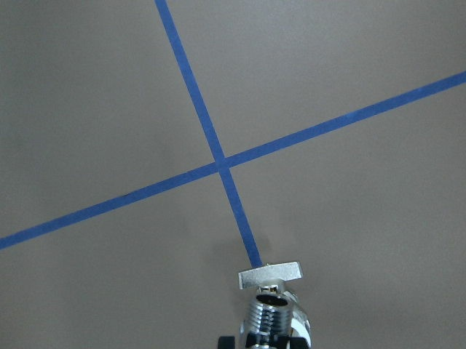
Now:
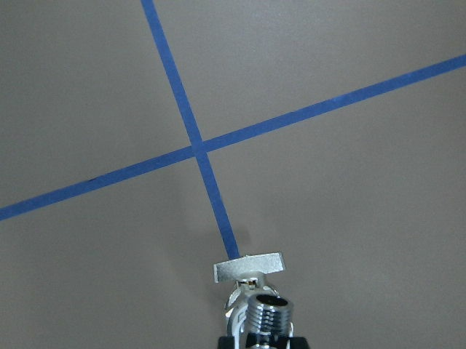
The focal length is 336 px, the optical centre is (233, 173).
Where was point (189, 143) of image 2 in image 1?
[213, 160]
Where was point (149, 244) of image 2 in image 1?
[179, 253]
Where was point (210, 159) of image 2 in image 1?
[232, 174]
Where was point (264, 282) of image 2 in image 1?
[284, 288]
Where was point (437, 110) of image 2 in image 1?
[447, 122]
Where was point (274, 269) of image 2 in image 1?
[293, 276]
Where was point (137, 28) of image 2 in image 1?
[162, 54]
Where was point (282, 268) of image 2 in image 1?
[300, 276]
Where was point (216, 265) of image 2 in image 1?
[240, 273]
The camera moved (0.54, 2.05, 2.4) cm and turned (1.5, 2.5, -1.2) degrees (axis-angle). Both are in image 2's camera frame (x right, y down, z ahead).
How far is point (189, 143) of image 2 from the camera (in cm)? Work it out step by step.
Match in image 1: (213, 160)
Lens distortion: small
Without the rotation = (213, 160) rotated by (-1.5, -2.5, 1.2) degrees = (198, 168)
Parallax in y = 168 − 143 = 25 px
Pixels from centre = 168 − 173 = -5 px
Depth = (focal length × move down − pixels from centre × move ahead) / parallax = (336 × 2.05 − (-5) × 2.4) / 25 = (688.8 − (-12)) / 25 = 700.8 / 25 = 28.0 cm
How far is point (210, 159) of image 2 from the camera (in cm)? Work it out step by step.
Match in image 1: (232, 174)
Lens distortion: small
Without the rotation = (232, 174) rotated by (-1.5, -2.5, 1.2) degrees = (217, 183)
Parallax in y = 183 − 159 = 24 px
Pixels from centre = 183 − 173 = 10 px
Depth = (focal length × move down − pixels from centre × move ahead) / parallax = (336 × 2.05 − 10 × 2.4) / 24 = (688.8 − 24) / 24 = 664.8 / 24 = 27.7 cm
